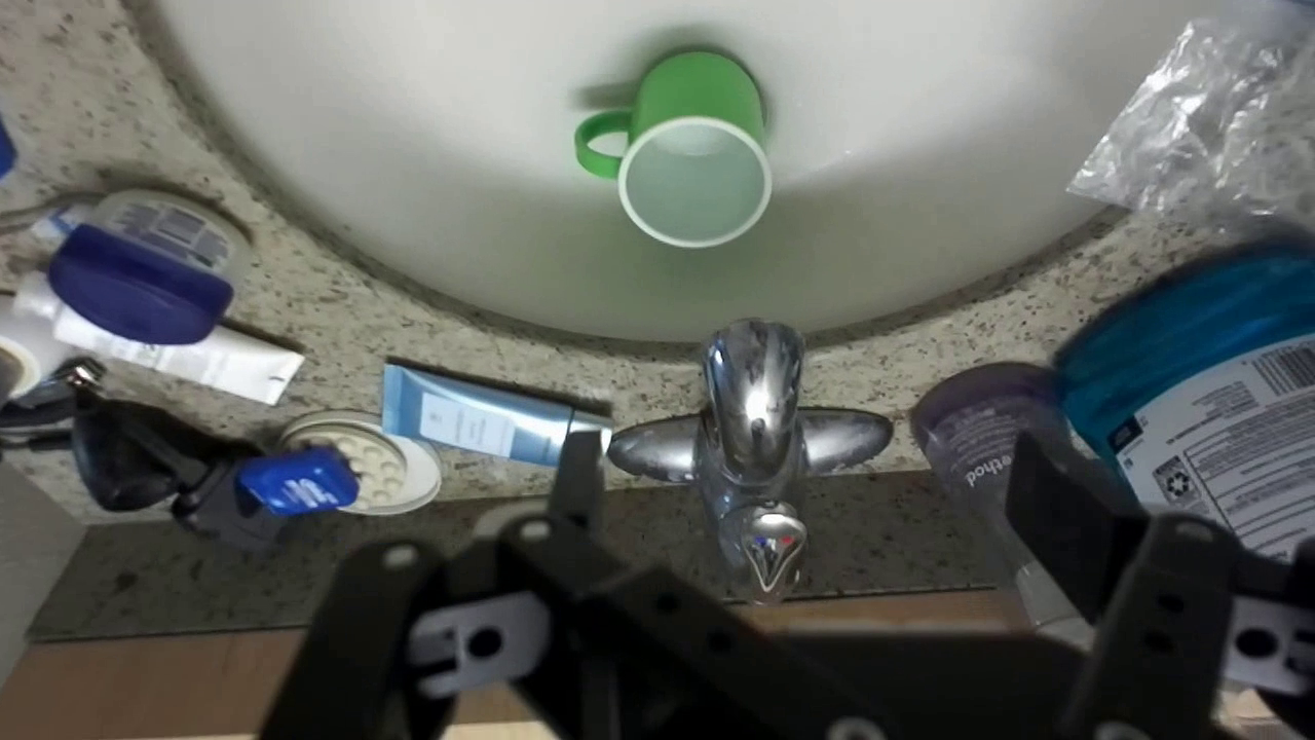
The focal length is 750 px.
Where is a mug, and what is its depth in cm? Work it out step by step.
Location: (699, 99)
Edge pixels: (639, 87), (750, 228)
Apparent size = √((750 − 639)² + (228 − 87)²) = 179 px
Physical size ≈ 9.3 cm
Distance from the camera = focal length × physical size / apparent size = 750 × 9.3 / 179 = 39.0 cm
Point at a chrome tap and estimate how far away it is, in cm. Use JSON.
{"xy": [755, 400], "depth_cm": 29.8}
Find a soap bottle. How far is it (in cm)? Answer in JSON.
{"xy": [992, 437], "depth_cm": 36.9}
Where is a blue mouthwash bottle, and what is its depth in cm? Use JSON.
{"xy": [1223, 380], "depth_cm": 31.1}
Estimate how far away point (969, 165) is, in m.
0.41
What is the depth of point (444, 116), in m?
0.40
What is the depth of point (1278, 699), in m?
0.11
